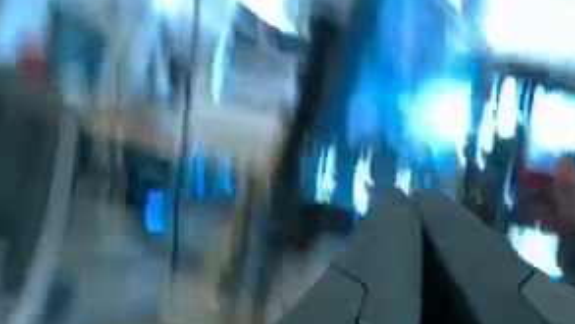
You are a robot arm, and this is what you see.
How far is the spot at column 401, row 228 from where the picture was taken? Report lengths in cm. 8.6 cm.
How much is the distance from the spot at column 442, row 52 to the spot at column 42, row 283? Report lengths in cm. 115.4 cm.
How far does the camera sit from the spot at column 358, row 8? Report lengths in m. 1.123 m.
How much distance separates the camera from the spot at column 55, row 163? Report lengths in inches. 68.0 in.
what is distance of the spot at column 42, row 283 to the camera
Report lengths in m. 1.710 m.
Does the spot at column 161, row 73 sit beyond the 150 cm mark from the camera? Yes.
